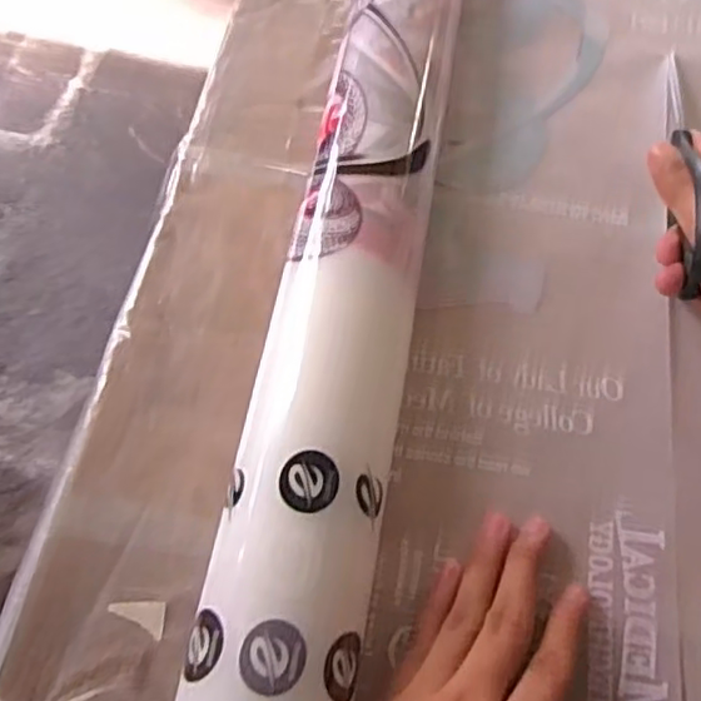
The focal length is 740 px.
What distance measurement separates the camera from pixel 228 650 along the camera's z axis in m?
0.295

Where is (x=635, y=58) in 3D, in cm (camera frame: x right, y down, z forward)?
(18.4, -18.9, 45.0)

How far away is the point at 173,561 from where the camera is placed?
35.4 cm

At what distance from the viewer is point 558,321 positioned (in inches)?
15.25

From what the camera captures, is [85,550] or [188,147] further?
[188,147]

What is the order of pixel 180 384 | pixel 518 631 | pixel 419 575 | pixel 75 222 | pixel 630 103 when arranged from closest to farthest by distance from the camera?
pixel 518 631
pixel 419 575
pixel 180 384
pixel 630 103
pixel 75 222

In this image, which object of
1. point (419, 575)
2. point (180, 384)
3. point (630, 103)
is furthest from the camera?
point (630, 103)

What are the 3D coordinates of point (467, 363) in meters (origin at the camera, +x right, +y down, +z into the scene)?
(0.061, 0.006, 0.381)

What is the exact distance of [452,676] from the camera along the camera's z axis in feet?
0.993

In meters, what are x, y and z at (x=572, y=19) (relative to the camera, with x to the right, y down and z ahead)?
(0.148, -0.220, 0.464)

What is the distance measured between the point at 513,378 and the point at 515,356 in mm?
12

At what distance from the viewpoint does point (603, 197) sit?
1.357 feet

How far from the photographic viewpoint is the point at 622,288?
1.286ft

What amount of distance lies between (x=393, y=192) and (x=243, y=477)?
15.4cm

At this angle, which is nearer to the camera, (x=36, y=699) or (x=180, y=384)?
(x=36, y=699)

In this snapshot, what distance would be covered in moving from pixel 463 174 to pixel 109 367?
0.219 m

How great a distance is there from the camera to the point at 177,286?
402 millimetres

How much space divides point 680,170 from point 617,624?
0.720ft

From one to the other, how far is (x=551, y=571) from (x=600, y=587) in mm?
22

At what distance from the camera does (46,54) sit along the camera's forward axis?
149.4 centimetres

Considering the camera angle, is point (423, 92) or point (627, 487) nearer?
point (627, 487)

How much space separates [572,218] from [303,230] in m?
0.156

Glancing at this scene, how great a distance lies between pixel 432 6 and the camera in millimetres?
421
